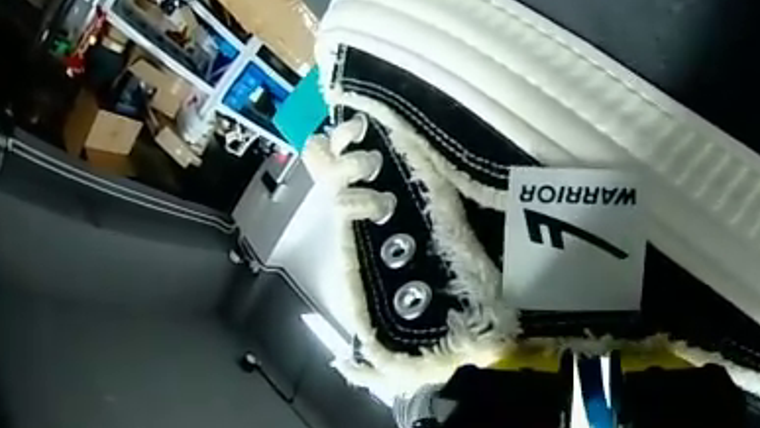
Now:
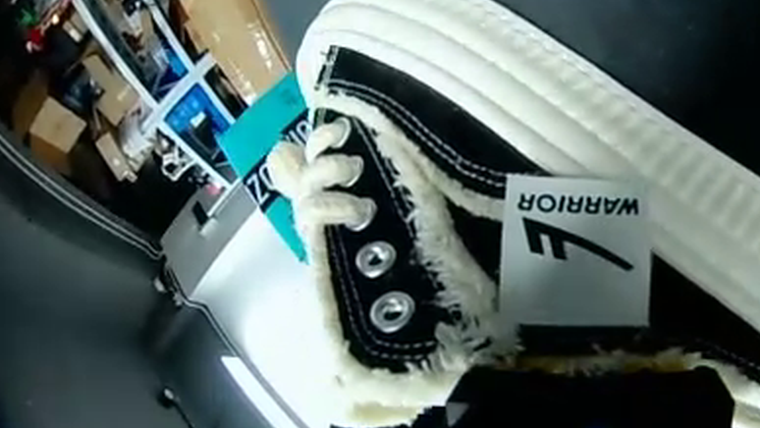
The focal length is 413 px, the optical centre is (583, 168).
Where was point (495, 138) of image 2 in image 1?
[494, 132]
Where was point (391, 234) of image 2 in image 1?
[411, 226]
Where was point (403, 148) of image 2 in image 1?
[414, 143]
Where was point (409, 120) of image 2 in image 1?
[417, 116]
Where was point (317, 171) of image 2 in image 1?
[341, 168]
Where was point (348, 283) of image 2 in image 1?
[374, 275]
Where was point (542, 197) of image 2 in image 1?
[543, 188]
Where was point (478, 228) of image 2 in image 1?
[486, 219]
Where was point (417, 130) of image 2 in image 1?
[425, 125]
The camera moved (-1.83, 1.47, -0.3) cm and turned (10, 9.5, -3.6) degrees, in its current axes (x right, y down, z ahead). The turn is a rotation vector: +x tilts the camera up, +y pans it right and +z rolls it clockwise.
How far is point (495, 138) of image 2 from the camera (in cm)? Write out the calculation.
Match in image 1: (494, 132)
Lens distortion: small
Corrected for the turn = (494, 132) rotated by (-10, -9.5, 3.6) degrees = (419, 196)
Shift in x = 419 − 495 = -76 px
Pixels from centre = 419 − 583 = -164 px
Depth = (focal length × move right − pixels from centre × move ahead) ÷ shift = (413 × (-1.83) − (-164) × (-0.3)) ÷ (-76) = (-755.79 − 49.2) ÷ (-76) = -804.99 ÷ (-76) = 10.6 cm
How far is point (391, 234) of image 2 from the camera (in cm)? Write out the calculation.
Match in image 1: (411, 226)
Lens distortion: too large to triangulate
Depth by eye ≈ 10.4 cm
